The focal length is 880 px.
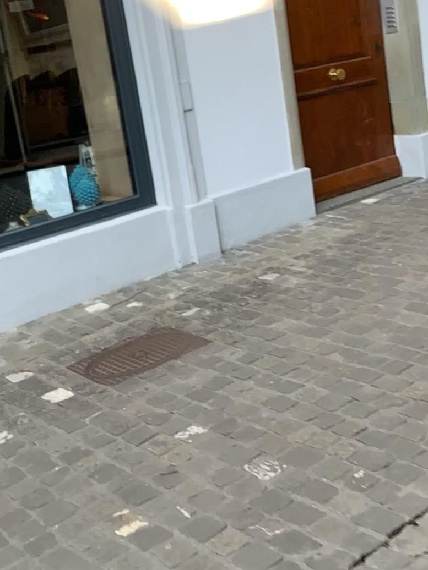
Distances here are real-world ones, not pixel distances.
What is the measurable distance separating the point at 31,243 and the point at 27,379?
96 cm

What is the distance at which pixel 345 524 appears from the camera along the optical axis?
7.53ft

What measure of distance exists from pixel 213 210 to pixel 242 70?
814 mm

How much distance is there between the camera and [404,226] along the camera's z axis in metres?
4.65

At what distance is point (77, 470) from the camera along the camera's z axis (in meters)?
2.75

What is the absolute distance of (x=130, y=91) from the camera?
4618 millimetres

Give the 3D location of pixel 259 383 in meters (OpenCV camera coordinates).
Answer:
(0.16, 0.34, 3.16)

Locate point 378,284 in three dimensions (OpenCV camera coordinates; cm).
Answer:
(72, 0, 390)

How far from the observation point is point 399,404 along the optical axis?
285 centimetres

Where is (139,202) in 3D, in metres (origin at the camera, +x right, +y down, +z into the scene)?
(-0.40, -0.44, 4.71)

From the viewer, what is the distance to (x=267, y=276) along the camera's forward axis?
14.0 ft

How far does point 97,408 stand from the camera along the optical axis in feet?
10.4

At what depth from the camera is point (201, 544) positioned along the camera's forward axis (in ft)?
7.57

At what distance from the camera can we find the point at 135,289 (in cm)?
448
